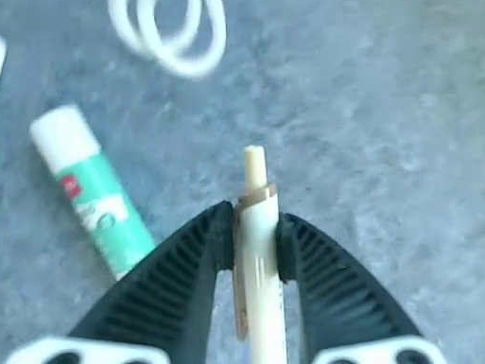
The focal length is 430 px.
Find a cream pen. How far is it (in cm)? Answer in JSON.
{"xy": [260, 265], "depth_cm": 12.5}
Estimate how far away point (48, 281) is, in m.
0.183
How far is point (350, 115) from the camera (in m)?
0.214
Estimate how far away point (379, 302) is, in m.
0.089
